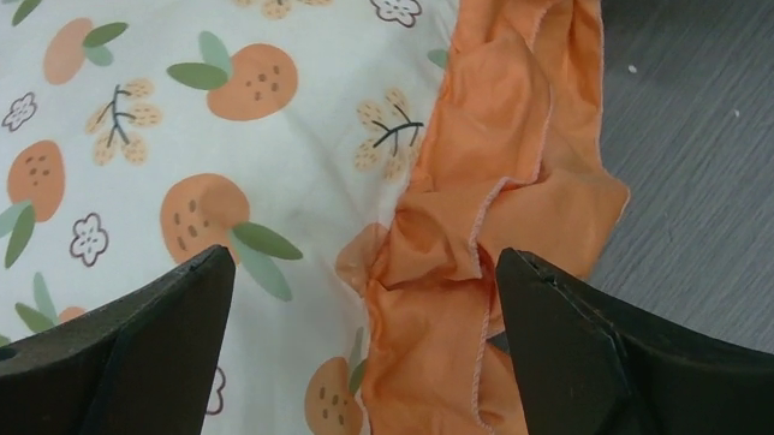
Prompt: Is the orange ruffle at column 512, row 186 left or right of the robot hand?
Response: right

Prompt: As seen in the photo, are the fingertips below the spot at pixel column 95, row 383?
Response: no

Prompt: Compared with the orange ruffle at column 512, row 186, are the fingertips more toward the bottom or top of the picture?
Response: bottom

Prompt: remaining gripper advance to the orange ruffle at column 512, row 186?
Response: approximately 5.9 centimeters

